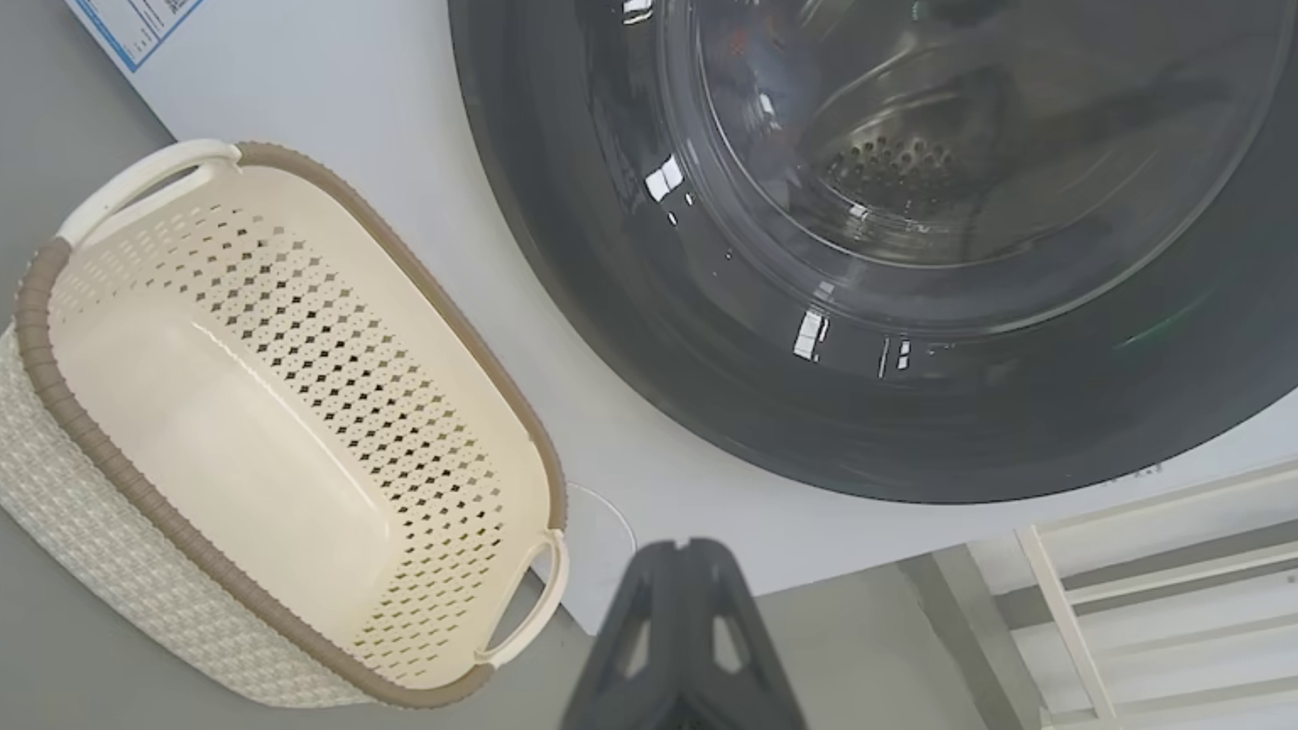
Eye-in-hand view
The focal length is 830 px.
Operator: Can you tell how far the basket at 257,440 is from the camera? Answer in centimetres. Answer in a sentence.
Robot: In camera coordinates, the basket at 257,440 has a depth of 49.9 centimetres.
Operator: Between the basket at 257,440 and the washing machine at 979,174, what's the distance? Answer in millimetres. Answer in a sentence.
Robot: From the basket at 257,440 to the washing machine at 979,174 it is 445 millimetres.
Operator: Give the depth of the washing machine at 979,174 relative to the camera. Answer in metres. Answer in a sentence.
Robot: The range from the camera to the washing machine at 979,174 is 0.431 metres.
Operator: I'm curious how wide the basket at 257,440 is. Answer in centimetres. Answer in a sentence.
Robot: The span of the basket at 257,440 from edge to edge is 27.3 centimetres.
